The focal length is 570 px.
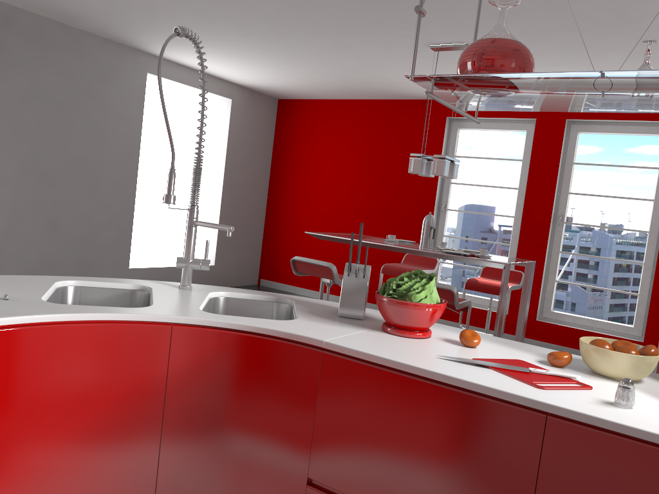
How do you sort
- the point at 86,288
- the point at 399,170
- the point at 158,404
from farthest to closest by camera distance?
the point at 399,170, the point at 86,288, the point at 158,404

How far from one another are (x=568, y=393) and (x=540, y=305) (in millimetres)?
5031

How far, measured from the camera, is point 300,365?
5.32ft

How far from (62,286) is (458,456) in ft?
4.72

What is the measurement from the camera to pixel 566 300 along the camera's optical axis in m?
5.96

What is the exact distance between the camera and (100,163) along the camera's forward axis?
574cm

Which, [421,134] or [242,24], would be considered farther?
[421,134]

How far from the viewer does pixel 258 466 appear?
1.68 m

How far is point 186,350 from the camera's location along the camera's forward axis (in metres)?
1.68

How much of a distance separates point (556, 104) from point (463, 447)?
1.01 metres

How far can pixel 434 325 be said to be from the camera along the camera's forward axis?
1991 mm

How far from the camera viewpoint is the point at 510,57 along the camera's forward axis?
59.8 inches

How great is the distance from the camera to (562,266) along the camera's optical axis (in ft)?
19.6

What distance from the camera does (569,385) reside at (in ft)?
4.68

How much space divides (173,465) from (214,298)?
63cm

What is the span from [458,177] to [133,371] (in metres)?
5.48

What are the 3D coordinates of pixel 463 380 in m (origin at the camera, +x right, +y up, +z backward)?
(0.32, -0.32, -1.37)

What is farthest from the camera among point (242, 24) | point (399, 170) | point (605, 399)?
point (399, 170)

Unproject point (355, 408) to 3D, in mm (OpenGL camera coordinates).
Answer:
(70, -432, -1529)

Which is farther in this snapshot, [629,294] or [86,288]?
[629,294]

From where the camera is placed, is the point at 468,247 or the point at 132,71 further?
the point at 468,247

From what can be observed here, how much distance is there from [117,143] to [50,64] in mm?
980

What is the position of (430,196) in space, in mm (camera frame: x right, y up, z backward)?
(1174, 589, -6653)
